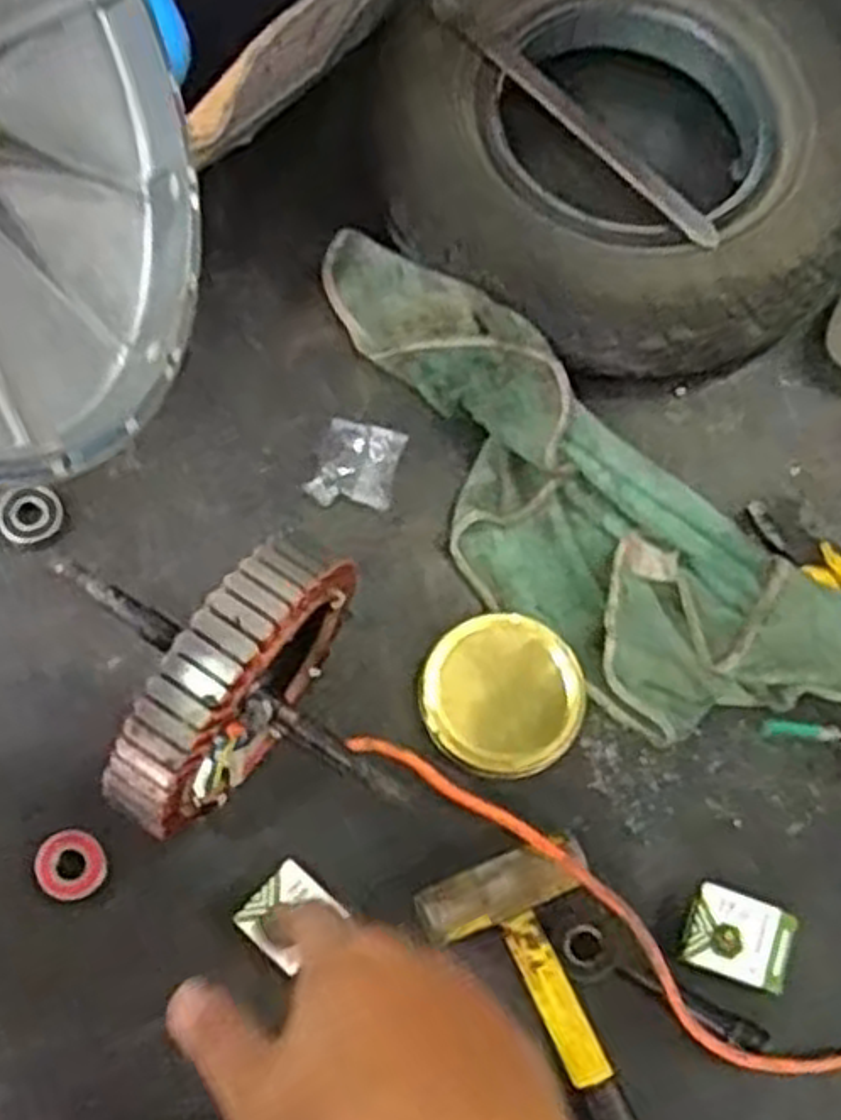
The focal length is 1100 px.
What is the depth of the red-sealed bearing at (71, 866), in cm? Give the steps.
Edges: (32, 866), (108, 866)
Actual size ~ 5.1 cm
Size in the image = 108 - 32 = 76 px
Depth = focal length * actual size / size in the image = 1100 * 5.1 / 76 = 73.8 cm
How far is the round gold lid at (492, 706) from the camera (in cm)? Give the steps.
Edges: (418, 696), (587, 696)
Actual size ~ 12.3 cm
Size in the image = 587 - 418 = 169 px
Depth = focal length * actual size / size in the image = 1100 * 12.3 / 169 = 80.1 cm
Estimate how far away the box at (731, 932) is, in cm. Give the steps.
Edges: (685, 918), (790, 957)
Actual size ~ 7.7 cm
Size in the image = sqrt((790 - 685)**2 + (957 - 918)**2) = 112 px
Depth = focal length * actual size / size in the image = 1100 * 7.7 / 112 = 75.6 cm
